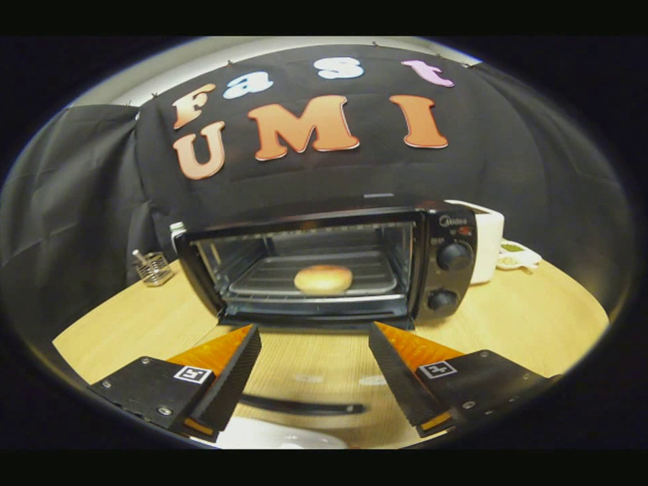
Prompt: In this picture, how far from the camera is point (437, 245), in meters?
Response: Point (437, 245) sits about 0.207 m away.

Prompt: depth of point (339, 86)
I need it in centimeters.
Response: I'd estimate 54.3 cm.

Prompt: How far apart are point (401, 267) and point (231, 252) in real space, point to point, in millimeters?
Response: roughly 271 mm

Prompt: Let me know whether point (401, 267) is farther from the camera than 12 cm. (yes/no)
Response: Yes.

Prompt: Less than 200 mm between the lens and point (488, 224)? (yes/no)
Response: No.

